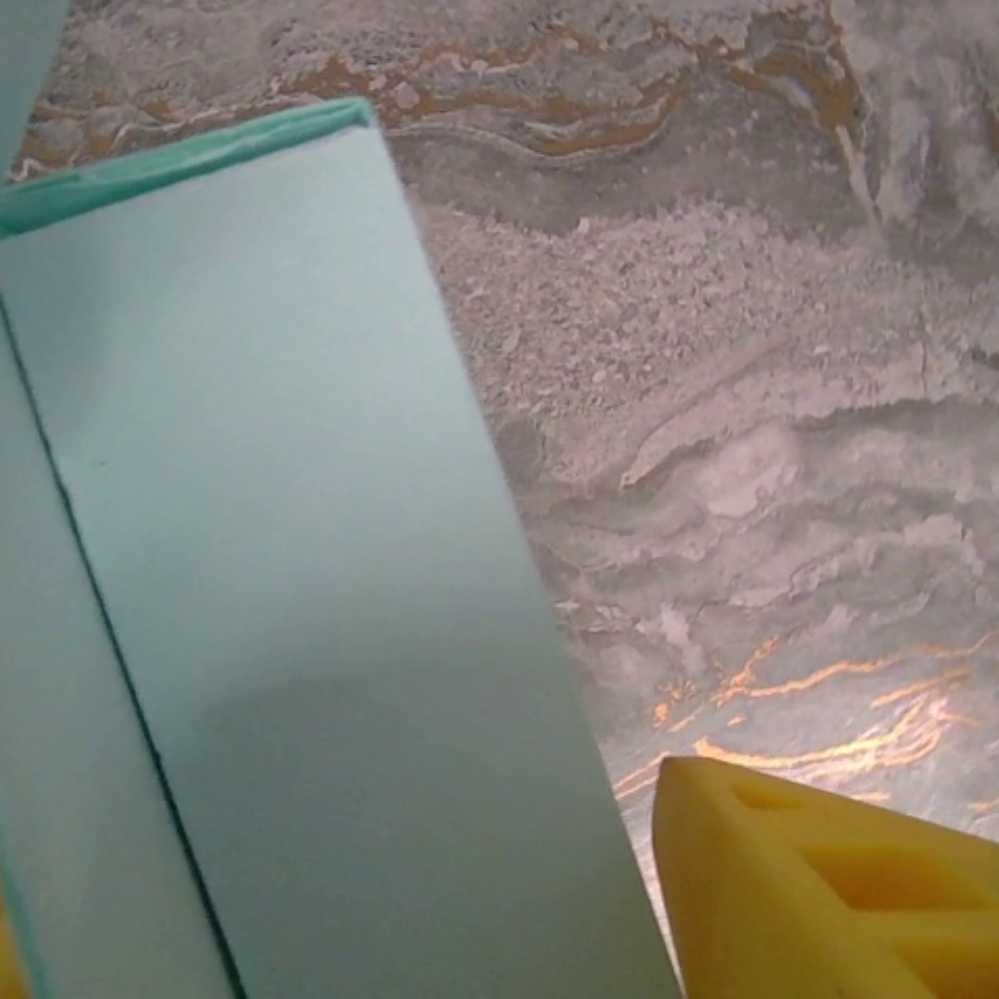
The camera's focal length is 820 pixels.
Input: Does the paper box at pixel x=299, y=624 sit on the left-hand side of the gripper in this picture? True or false?
Output: True
Input: In camera terms, does the TCP go up or down to point at the paper box at pixel x=299, y=624?
Output: Up
